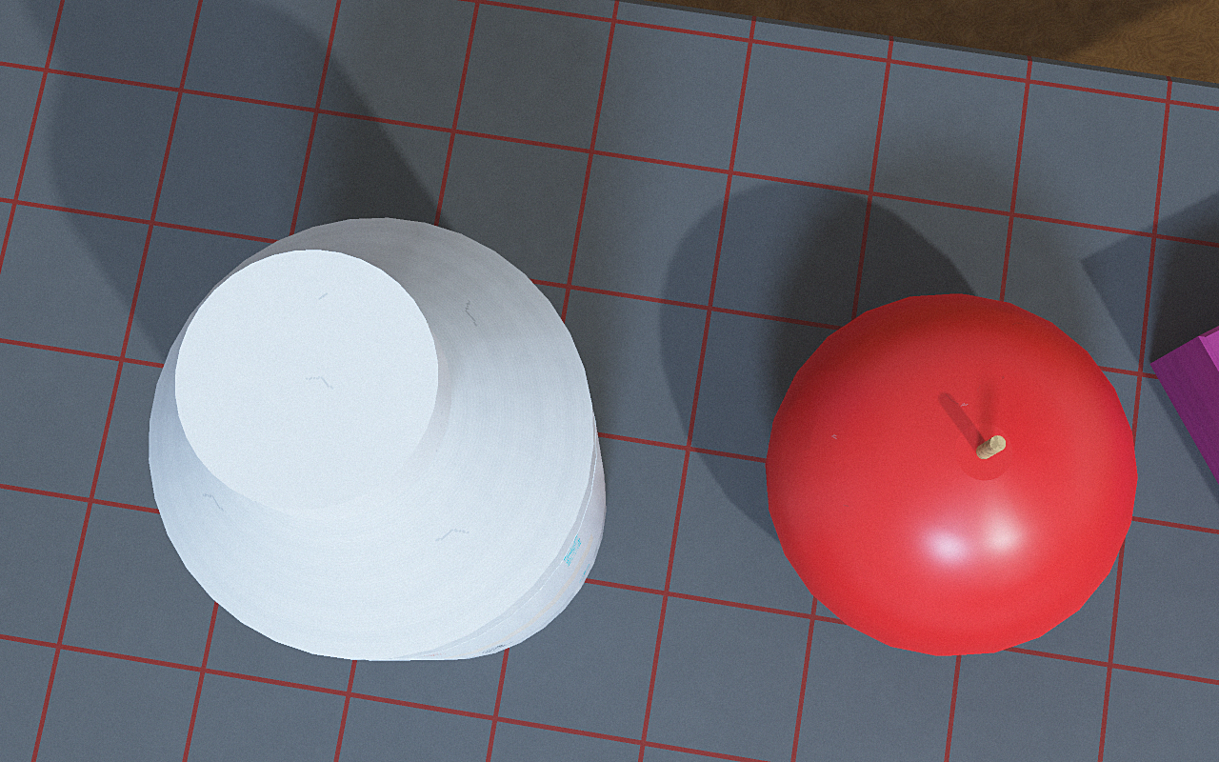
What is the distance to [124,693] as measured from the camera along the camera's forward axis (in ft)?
1.02

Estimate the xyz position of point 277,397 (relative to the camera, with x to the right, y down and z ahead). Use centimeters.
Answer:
(-3.8, 0.2, 17.6)

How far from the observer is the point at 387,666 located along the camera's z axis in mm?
312

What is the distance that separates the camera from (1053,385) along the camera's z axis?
26.2 cm

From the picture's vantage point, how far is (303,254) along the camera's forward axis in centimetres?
17.9

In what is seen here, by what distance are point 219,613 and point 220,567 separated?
0.11 m

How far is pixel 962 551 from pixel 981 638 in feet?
0.07

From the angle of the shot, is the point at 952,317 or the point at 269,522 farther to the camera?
the point at 952,317

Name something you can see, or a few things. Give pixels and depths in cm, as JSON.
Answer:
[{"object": "bottle", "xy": [380, 446], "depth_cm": 17.5}]

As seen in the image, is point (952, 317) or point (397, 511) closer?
point (397, 511)

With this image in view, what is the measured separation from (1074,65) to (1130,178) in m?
0.03

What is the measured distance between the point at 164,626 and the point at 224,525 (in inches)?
4.82

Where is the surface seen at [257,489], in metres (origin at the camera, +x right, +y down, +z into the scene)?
(-0.039, 0.012, 0.174)

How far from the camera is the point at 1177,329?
1.054 ft

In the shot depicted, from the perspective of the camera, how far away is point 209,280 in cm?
32.6

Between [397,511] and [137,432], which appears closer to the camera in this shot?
[397,511]

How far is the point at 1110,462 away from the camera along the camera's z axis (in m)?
0.26

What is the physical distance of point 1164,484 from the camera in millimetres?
316
